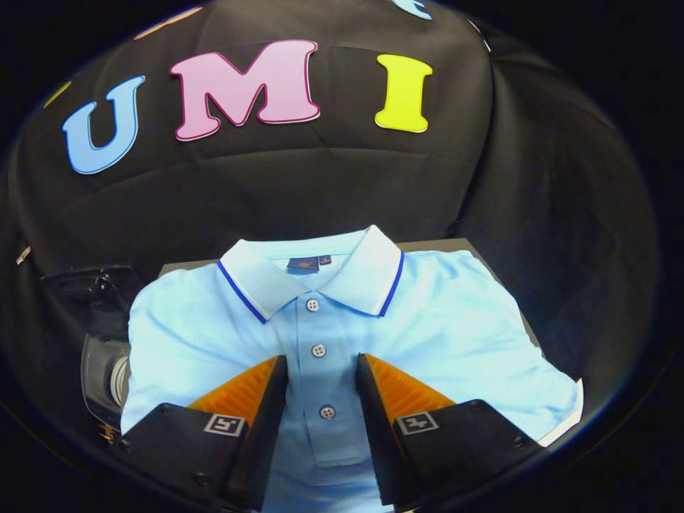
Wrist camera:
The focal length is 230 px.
What's the range from the camera to the spot at pixel [452, 195]? Roughly is fine.
Answer: Maybe 28 inches.
For the spot at pixel [484, 141] and the spot at pixel [419, 348], whose distance to the camera is larger?
Answer: I think the spot at pixel [484, 141].
Who's closer to the camera, the spot at pixel [503, 247] or the spot at pixel [460, 120]?
Answer: The spot at pixel [460, 120] is nearer the lens.
What's the range from the camera to the spot at pixel [434, 185]? Roughly is fine.
Answer: About 27 inches from the camera.
what is distance of the spot at pixel [516, 276] to the camera
Roughly is fine.
Answer: 25 inches.
